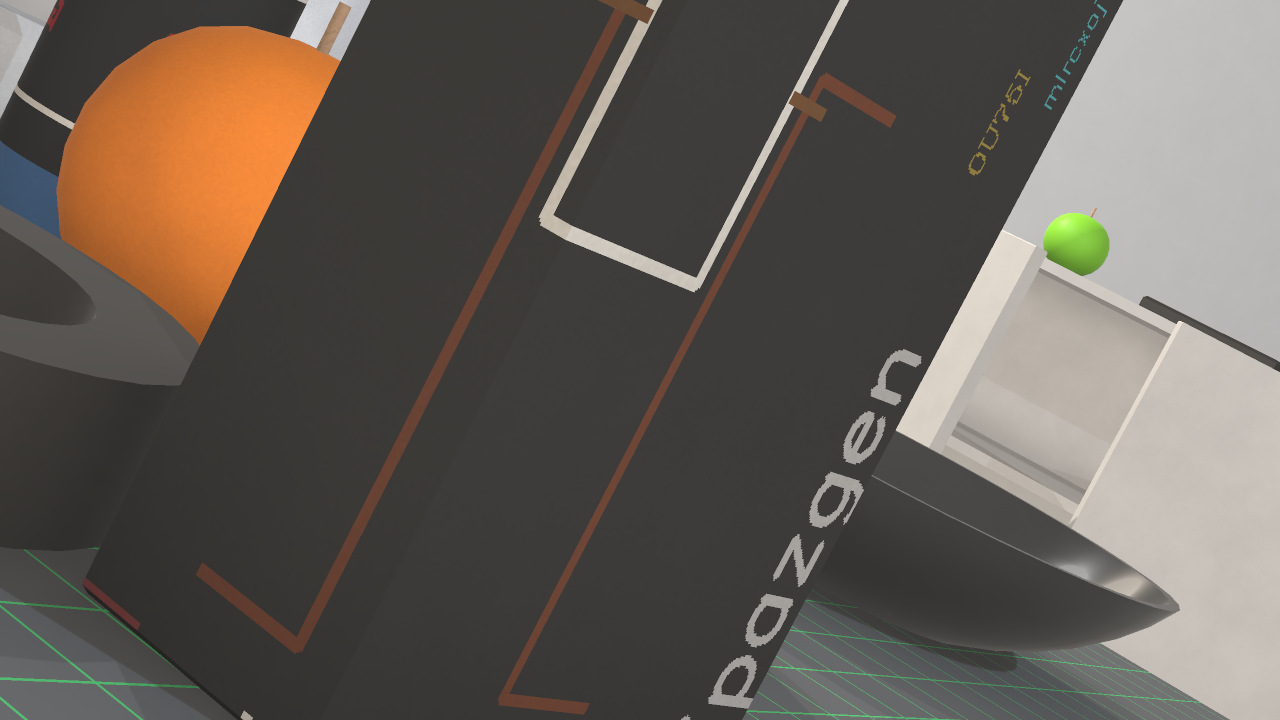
Query: Determine whether point <920, 607> or point <785, 22> is closer to the camera.
[a] point <785, 22>
[b] point <920, 607>
Result: a
Query: the camera and point <325, 486> more than 60 cm apart?
[a] Yes
[b] No
Result: b
Query: how far is point <74, 2> from point <285, 506> in real life
[a] 6.4 cm
[b] 25.1 cm
[c] 12.7 cm
Result: b
Query: Let me know the depth of point <285, 506>.
[a] 38.5 cm
[b] 26.6 cm
Result: b
